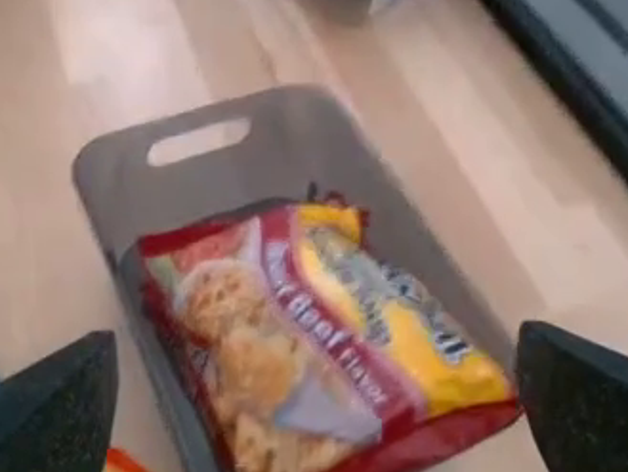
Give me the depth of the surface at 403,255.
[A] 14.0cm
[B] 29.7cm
B
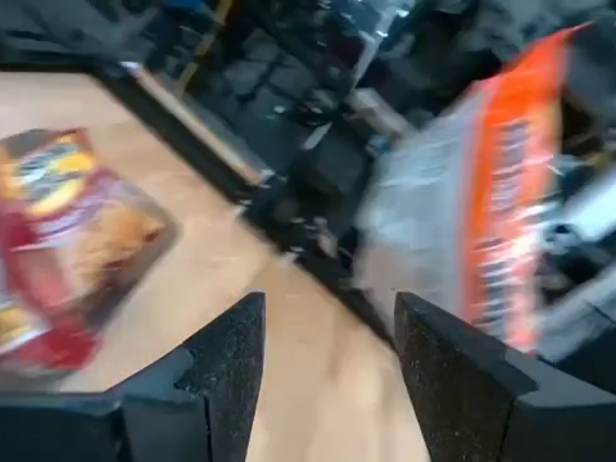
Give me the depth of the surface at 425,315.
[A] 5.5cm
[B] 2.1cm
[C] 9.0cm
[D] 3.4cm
C
